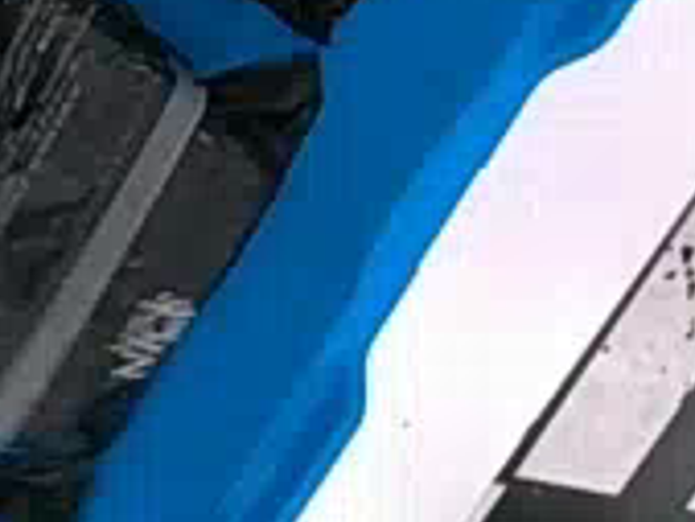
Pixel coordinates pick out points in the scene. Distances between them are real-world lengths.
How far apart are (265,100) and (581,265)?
0.179 metres

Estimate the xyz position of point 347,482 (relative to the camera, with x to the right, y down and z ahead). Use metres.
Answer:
(-0.001, 0.082, 0.328)

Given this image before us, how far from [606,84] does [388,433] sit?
0.141m

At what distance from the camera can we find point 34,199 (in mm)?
183

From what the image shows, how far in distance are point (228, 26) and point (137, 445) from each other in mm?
106

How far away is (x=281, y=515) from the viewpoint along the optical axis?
0.196 meters

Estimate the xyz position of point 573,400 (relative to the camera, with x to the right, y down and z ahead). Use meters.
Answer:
(0.440, 0.279, 1.813)

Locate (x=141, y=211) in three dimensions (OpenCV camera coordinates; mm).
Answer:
(-46, -11, 193)

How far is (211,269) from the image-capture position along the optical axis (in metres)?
0.208

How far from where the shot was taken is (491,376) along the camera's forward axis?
13.58 inches

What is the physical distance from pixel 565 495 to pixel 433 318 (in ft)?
5.844

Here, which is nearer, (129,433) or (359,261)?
(359,261)

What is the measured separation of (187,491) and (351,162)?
3.32 inches

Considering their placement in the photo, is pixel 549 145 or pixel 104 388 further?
pixel 549 145

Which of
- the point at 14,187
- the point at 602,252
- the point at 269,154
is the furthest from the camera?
the point at 602,252

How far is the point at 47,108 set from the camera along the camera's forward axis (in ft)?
0.582

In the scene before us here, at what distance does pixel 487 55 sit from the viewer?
7.29 inches

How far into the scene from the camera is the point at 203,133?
194 millimetres

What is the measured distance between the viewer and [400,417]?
1.074ft

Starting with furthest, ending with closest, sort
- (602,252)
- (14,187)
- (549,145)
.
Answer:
(602,252)
(549,145)
(14,187)

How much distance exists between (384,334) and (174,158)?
129 millimetres

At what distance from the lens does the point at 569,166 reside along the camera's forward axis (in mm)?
312
